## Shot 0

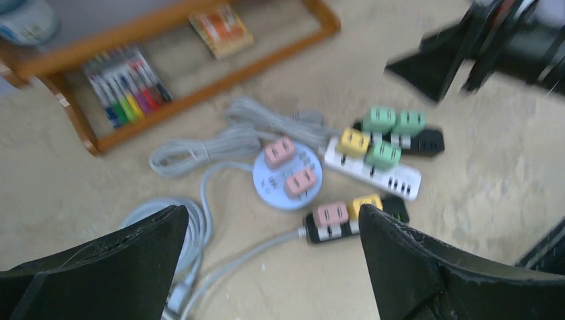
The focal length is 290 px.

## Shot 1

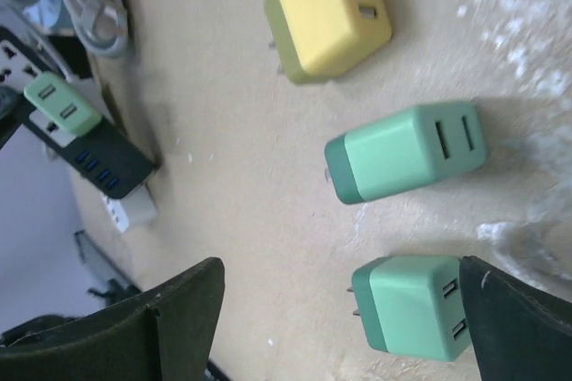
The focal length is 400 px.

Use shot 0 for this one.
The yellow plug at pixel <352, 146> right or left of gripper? right
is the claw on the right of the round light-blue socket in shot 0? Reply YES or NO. YES
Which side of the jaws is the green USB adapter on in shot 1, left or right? left
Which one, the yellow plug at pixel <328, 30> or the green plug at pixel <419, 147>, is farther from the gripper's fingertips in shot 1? yellow plug
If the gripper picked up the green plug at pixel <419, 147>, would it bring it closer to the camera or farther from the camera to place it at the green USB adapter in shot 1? farther
